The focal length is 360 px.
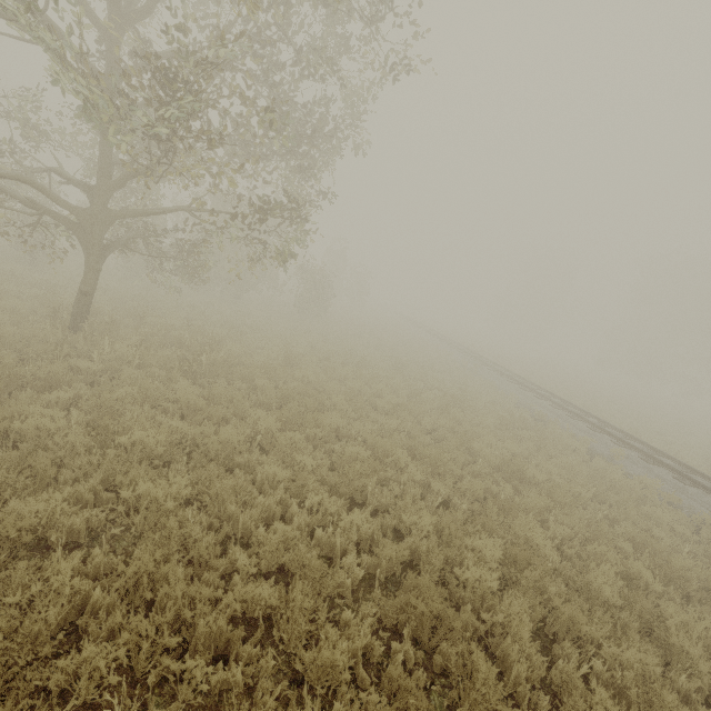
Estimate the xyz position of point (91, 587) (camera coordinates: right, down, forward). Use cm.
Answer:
(-263, 231, 354)

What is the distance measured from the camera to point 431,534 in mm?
5562

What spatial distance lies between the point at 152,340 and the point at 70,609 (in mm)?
7600

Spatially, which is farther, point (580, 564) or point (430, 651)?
point (580, 564)

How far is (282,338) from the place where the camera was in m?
15.8

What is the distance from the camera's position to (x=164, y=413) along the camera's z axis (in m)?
7.48

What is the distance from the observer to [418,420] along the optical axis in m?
11.4

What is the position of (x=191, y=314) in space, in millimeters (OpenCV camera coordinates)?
(-6597, -1633, 14312)

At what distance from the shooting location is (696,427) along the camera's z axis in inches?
1130

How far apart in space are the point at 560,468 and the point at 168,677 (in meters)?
10.1

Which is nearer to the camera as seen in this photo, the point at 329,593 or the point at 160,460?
the point at 329,593

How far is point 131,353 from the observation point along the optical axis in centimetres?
833

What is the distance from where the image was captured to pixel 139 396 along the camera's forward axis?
6.98m

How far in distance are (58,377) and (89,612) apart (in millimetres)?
5371

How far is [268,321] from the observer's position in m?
18.8

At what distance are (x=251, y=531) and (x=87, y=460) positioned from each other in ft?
8.14

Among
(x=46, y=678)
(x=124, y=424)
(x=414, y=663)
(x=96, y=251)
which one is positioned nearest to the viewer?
(x=46, y=678)

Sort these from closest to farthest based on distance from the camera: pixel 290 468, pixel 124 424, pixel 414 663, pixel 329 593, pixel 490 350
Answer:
1. pixel 414 663
2. pixel 329 593
3. pixel 124 424
4. pixel 290 468
5. pixel 490 350

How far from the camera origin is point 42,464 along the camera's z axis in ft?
14.7

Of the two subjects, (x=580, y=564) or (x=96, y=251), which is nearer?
(x=580, y=564)

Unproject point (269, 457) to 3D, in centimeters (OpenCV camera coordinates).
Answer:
(-162, 192, 670)

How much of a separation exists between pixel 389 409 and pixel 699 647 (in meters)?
7.29
